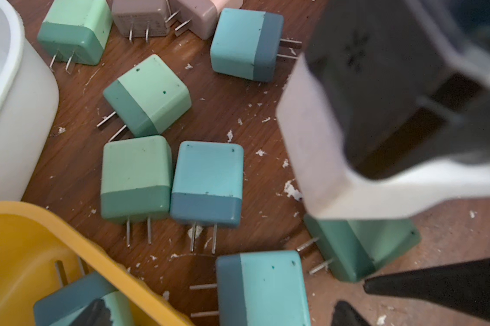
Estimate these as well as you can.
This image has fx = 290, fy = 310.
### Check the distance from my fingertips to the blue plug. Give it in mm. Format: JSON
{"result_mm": 60}

